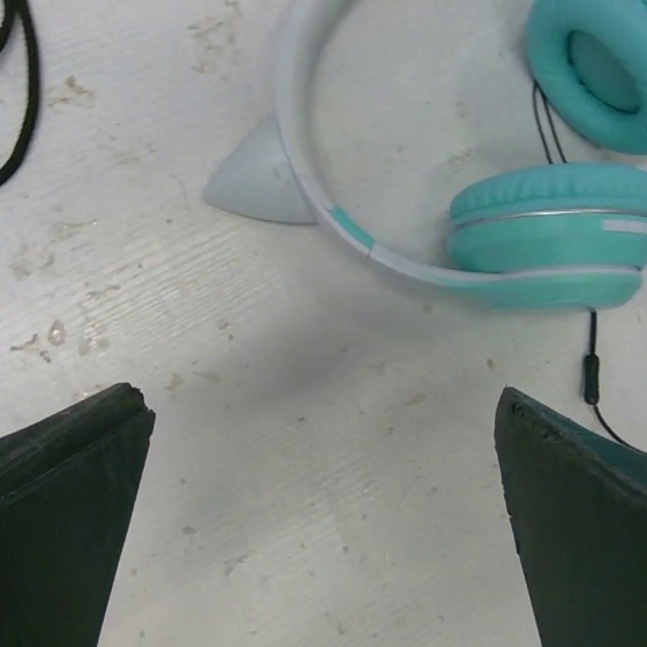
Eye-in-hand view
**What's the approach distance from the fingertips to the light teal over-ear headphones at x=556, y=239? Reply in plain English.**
The axial distance from the jaws to the light teal over-ear headphones at x=556, y=239 is 8.2 cm.

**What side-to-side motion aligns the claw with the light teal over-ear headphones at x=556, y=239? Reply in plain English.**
Centering the tool tip on the light teal over-ear headphones at x=556, y=239 calls for a sideways translation of 8.5 cm to the right.

